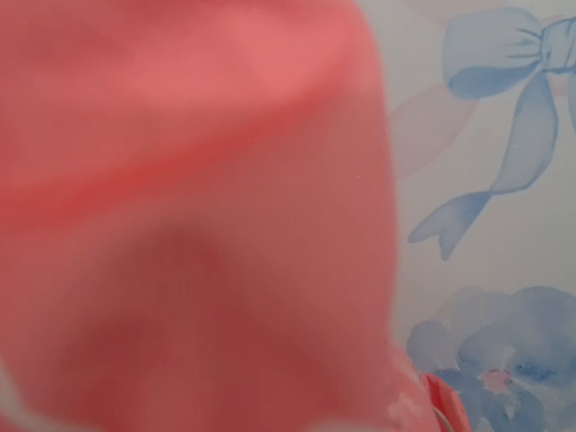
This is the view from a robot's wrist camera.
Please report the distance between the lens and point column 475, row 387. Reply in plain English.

It's roughly 15.9in from the lens.

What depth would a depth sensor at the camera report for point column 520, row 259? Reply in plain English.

About 14.1in.

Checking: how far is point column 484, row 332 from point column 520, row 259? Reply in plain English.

2.3in

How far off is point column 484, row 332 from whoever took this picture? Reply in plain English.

Roughly 15.1in.

